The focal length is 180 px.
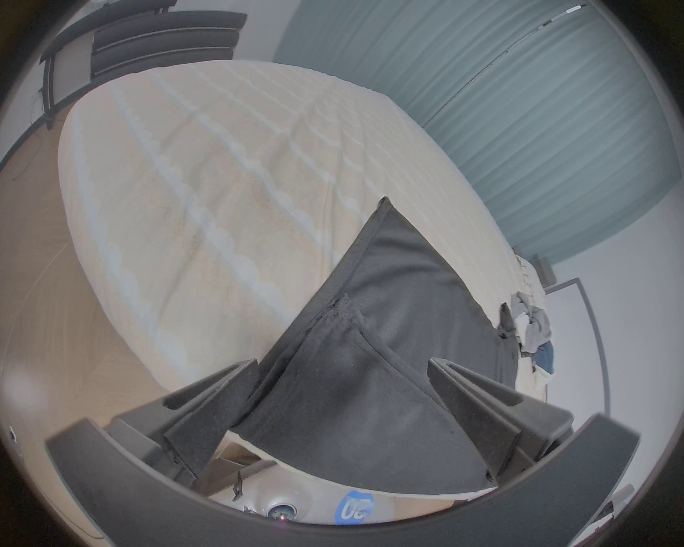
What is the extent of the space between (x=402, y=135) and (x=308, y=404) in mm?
729

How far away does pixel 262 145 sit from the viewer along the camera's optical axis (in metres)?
0.181

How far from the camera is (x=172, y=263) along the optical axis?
3.94 inches

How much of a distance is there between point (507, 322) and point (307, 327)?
53.2 centimetres

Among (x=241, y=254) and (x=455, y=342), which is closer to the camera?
(x=241, y=254)

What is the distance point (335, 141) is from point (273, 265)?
24.4 centimetres

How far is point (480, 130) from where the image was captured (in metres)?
0.943

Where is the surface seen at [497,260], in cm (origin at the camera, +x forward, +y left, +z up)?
(58.6, -60.8, 5.0)

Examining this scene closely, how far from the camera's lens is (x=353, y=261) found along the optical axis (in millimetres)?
186

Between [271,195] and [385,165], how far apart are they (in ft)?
0.860

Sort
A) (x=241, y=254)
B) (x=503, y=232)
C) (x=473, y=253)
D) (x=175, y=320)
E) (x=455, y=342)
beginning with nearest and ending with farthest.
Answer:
(x=175, y=320) < (x=241, y=254) < (x=455, y=342) < (x=473, y=253) < (x=503, y=232)

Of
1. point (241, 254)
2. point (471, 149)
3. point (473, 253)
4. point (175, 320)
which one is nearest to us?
point (175, 320)

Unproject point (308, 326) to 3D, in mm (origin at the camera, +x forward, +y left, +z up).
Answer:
(137, 25, -40)

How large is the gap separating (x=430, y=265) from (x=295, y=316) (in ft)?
0.688

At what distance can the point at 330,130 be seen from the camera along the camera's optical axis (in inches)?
10.71

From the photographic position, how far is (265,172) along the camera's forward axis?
0.559 ft

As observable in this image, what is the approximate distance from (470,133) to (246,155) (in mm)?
1647

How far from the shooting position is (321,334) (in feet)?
0.453

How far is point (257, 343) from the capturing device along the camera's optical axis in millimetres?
117

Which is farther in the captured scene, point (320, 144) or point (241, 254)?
point (320, 144)

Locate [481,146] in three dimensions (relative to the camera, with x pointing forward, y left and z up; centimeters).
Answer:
(101.5, -106.1, 96.4)

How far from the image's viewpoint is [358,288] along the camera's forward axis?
0.569ft

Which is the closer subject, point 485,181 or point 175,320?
point 175,320
